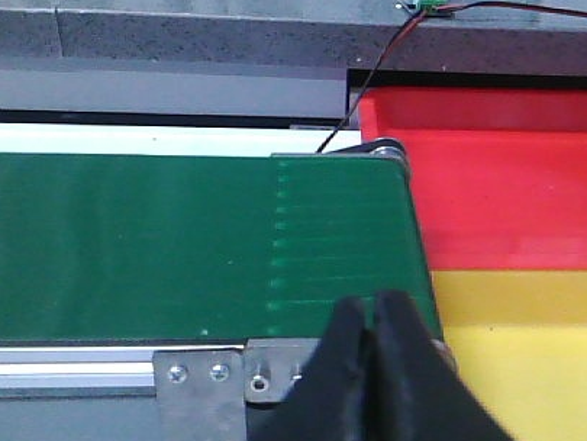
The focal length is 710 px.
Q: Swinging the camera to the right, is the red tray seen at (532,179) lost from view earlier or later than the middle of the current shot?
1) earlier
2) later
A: 2
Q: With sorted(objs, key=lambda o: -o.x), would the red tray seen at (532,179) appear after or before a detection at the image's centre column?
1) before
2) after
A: 1
